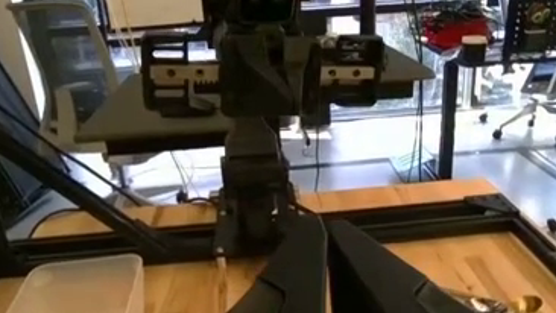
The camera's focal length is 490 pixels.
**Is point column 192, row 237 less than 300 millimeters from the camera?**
No.

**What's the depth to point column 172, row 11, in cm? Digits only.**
304.2

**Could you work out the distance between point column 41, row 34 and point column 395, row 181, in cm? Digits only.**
191.9

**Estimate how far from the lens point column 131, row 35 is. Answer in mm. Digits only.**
3075

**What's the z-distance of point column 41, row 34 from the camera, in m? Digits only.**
2.122

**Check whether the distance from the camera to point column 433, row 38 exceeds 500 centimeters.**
No.

